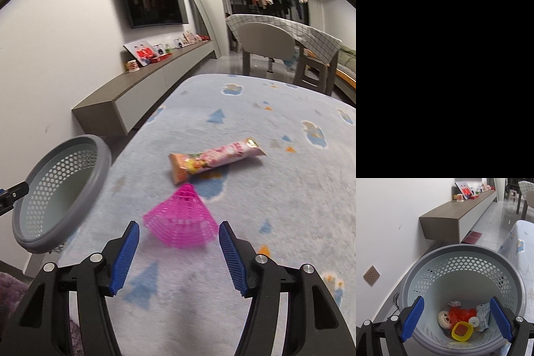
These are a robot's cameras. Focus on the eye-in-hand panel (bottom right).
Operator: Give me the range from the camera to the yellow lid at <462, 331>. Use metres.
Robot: 0.311 m
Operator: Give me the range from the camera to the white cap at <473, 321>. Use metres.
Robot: 0.314 m
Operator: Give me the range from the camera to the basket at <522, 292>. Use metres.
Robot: 0.155 m
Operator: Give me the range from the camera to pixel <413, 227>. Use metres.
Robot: 0.704 m
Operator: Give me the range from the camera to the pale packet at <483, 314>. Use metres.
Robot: 0.322 m
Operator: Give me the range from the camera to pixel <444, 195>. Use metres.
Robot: 0.862 m
